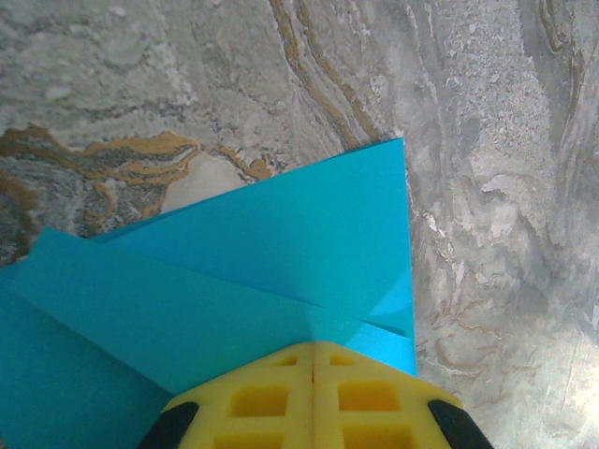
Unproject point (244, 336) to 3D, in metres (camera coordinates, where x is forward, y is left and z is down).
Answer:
(0.077, 0.012, 0.023)

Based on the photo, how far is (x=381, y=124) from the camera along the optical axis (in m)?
0.096

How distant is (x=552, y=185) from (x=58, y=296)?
212 mm

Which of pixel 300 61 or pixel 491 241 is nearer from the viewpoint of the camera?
pixel 300 61

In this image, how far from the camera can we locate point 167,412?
6.1 cm

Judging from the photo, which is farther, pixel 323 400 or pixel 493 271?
pixel 493 271

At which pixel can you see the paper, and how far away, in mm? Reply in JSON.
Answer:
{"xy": [281, 253], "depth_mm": 81}

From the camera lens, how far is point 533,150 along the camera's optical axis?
0.533 ft

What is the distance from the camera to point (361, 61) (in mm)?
88

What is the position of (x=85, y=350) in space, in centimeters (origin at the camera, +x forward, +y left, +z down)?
(5.9, 3.6, 2.0)

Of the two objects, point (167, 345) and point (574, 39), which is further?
point (574, 39)

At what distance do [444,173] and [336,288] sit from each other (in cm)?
5.7

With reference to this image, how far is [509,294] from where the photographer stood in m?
0.175

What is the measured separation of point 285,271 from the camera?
3.23 inches

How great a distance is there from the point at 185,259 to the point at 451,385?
0.134m

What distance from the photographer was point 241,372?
0.244 ft

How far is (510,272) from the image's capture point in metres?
0.171

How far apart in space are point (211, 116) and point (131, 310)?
0.121 ft
